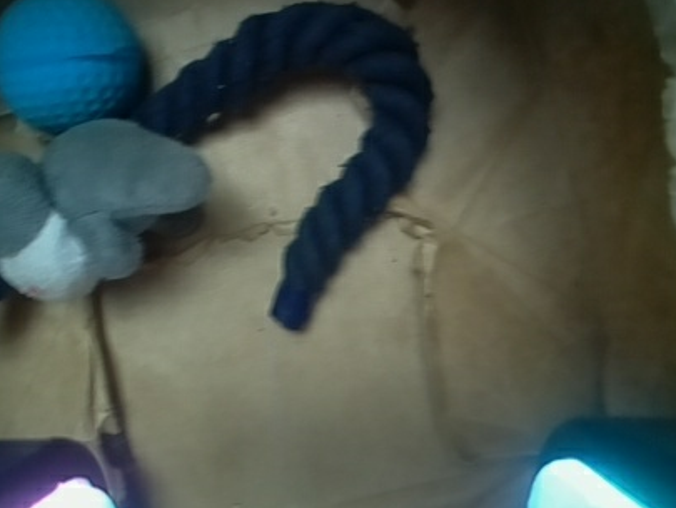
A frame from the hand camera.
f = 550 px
The round teal ball seen at column 67, row 54 has a depth from the camera of 13.7 centimetres.
From where the picture was taken, the grey plush mouse seen at column 59, row 201 is about 12.4 centimetres away.
The distance separating the spot at pixel column 354, row 199 and the grey plush mouse seen at column 59, row 201 is roughly 8.0 centimetres.
The spot at pixel column 212, row 465 is at a depth of 17.5 centimetres.
